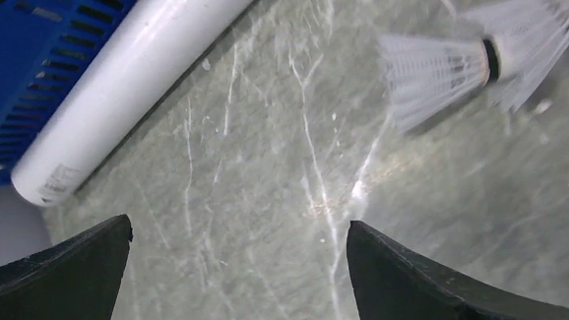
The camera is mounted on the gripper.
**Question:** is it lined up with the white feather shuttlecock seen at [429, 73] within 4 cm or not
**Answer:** no

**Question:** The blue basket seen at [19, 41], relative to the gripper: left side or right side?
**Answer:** left

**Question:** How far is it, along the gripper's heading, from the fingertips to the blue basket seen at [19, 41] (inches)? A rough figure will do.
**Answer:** 8 in

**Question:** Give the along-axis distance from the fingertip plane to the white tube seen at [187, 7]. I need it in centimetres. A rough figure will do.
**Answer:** 20 cm

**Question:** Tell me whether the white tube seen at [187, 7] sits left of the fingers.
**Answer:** yes

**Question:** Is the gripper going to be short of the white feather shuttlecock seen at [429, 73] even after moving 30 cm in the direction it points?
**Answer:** no

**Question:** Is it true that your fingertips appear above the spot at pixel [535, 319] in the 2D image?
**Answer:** yes

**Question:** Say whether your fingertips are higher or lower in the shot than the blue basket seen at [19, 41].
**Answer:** lower

